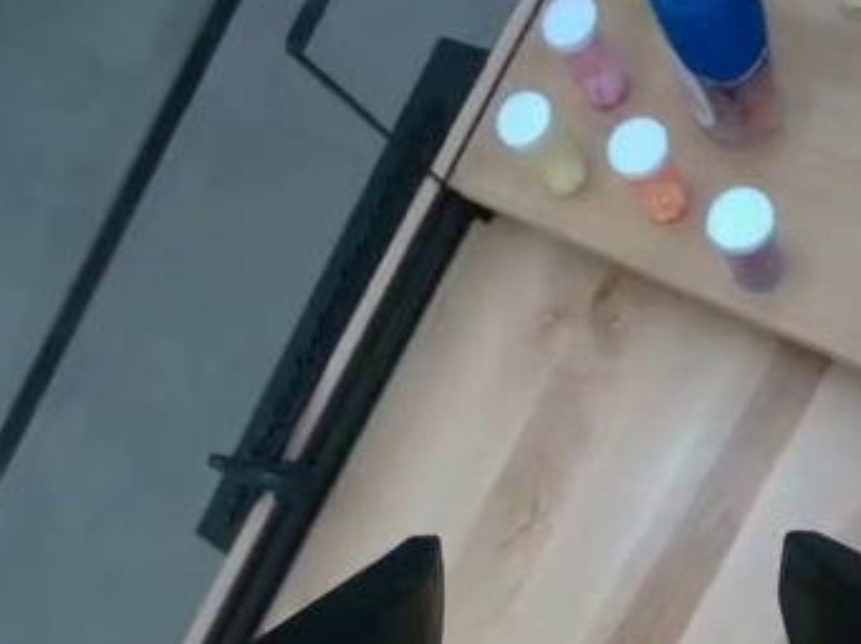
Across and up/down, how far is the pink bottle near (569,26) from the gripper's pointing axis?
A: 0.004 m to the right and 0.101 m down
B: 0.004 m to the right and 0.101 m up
B: 0.004 m to the right and 0.101 m up

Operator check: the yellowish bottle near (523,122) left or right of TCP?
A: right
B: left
B: left

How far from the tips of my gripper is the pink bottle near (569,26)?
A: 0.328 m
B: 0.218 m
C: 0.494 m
A: 0.328 m

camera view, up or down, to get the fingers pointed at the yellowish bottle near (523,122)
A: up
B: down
A: up

